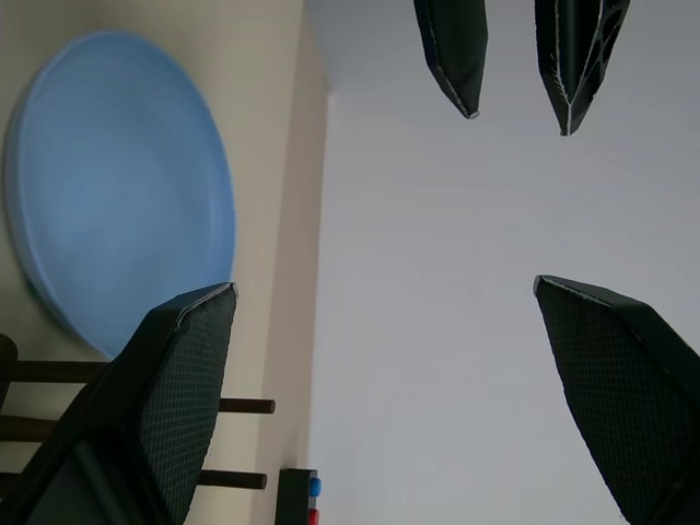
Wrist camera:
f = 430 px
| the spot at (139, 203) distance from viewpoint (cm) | 26.9 |
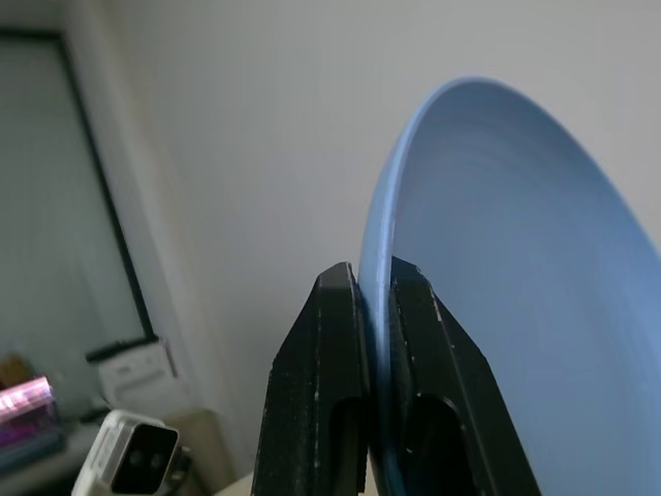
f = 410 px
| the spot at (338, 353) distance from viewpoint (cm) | 6.5 |
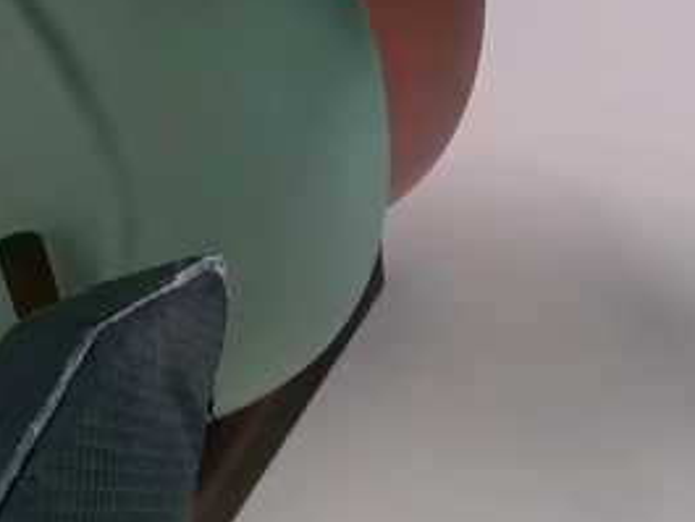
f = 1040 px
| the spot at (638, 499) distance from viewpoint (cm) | 24.3 |
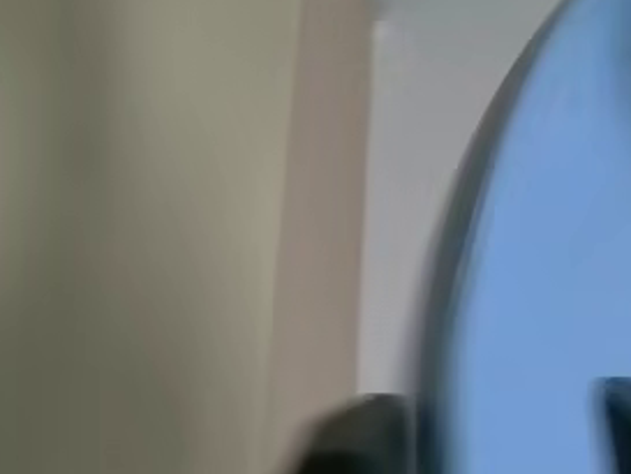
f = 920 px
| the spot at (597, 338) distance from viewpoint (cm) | 13.7 |
